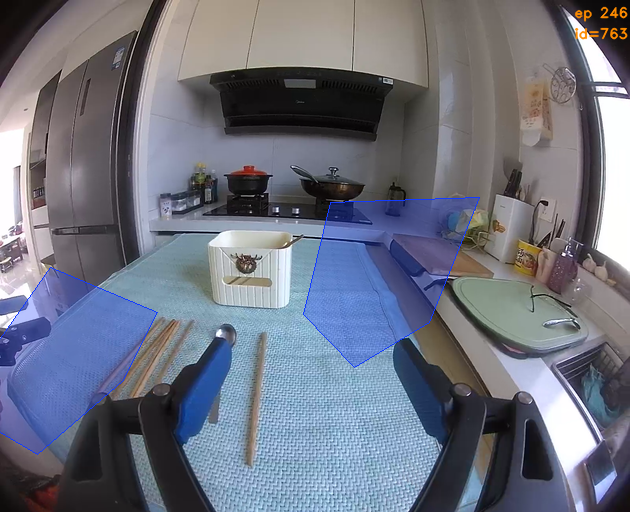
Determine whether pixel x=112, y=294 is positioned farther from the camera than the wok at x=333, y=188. no
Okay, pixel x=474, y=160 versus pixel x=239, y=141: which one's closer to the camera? Looks like pixel x=474, y=160.
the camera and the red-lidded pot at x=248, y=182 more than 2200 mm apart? no
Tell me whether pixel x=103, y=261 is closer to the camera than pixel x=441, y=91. no
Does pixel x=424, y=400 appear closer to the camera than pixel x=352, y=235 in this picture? yes
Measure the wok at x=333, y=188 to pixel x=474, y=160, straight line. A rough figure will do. Roughly 683 mm.
